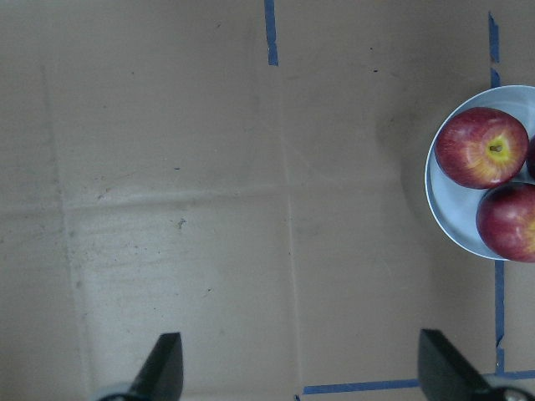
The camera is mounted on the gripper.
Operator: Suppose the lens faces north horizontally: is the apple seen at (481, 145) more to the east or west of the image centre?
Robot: East.
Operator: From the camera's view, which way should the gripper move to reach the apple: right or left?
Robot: Right.
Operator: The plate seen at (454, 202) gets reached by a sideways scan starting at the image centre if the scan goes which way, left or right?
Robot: Right.
